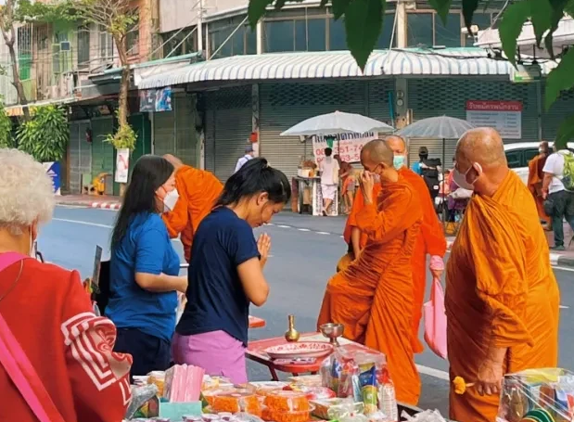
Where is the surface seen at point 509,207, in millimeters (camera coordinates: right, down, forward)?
(1119, -19, 5458)

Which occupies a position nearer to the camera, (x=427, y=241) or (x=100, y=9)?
(x=427, y=241)

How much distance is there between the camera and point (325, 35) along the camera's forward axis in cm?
3275

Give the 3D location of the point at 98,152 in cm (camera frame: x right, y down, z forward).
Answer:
(-781, -243, 4564)

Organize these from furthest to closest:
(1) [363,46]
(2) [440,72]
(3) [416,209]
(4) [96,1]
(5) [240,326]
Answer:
(4) [96,1]
(2) [440,72]
(3) [416,209]
(5) [240,326]
(1) [363,46]

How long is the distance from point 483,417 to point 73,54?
4481 centimetres

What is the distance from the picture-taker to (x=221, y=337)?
17.3 ft

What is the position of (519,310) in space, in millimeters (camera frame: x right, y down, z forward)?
(1149, 490, 5364)

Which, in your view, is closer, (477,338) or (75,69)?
(477,338)

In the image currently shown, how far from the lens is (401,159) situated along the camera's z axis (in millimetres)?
13176

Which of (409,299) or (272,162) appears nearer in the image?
(409,299)

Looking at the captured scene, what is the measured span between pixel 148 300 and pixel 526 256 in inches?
80.4

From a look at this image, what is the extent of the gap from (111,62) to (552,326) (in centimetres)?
3870

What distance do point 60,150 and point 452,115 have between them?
21.8 metres

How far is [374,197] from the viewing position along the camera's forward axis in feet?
24.4

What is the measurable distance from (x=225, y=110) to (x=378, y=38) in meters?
34.8

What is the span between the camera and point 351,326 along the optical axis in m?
7.46

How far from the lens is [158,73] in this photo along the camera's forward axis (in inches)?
1467

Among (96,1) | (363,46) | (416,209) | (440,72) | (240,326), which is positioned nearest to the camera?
(363,46)

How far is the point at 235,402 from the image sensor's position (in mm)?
4433

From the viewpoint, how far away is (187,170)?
8.32m

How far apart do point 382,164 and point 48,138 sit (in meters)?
40.8

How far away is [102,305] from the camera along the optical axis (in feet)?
21.4
